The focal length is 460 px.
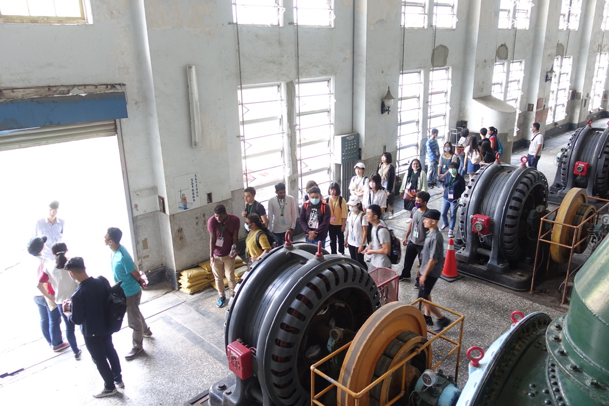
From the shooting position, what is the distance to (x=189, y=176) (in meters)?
7.64

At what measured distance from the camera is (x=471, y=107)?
14168mm

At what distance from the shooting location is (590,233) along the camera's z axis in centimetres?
710

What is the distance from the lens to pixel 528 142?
1787 centimetres

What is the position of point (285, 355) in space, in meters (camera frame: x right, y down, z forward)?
(-0.17, 1.35, 4.06)

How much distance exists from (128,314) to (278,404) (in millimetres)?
2727

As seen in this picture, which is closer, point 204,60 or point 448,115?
point 204,60

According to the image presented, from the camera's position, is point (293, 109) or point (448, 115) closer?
point (293, 109)

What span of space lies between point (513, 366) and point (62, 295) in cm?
521

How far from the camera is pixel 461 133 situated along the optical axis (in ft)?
41.2

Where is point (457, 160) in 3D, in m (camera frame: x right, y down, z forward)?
(3.55, -0.98, 10.63)

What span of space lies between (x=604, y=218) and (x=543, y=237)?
36.1 inches

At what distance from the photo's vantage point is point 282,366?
4.08m

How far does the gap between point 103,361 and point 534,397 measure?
4474 mm

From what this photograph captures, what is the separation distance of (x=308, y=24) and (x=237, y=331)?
6.95 meters

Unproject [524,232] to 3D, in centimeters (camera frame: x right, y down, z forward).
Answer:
(361, 48, 752)

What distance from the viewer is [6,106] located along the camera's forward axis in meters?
5.73

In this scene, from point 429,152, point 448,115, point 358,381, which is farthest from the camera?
point 448,115

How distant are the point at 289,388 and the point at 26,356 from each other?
13.3ft

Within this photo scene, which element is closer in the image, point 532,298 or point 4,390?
point 4,390

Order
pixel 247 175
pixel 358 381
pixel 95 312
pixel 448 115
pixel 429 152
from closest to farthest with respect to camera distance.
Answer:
1. pixel 358 381
2. pixel 95 312
3. pixel 247 175
4. pixel 429 152
5. pixel 448 115

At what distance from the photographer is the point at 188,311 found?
7.13 m

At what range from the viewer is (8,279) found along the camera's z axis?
841 centimetres
